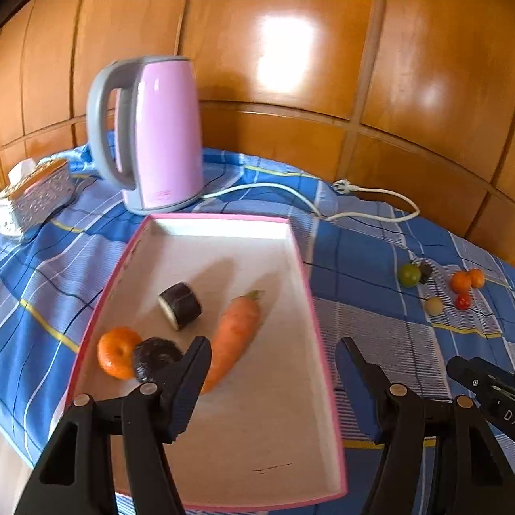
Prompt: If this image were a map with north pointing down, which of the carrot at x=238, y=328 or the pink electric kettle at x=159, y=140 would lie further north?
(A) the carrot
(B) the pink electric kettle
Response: (A)

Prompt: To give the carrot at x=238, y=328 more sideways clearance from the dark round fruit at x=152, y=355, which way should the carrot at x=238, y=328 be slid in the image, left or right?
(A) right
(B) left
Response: (A)

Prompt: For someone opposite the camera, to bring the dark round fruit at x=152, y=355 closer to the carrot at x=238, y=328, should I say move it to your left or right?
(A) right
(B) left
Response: (B)

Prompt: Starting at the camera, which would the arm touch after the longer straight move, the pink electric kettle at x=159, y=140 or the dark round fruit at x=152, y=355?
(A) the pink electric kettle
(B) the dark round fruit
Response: (A)

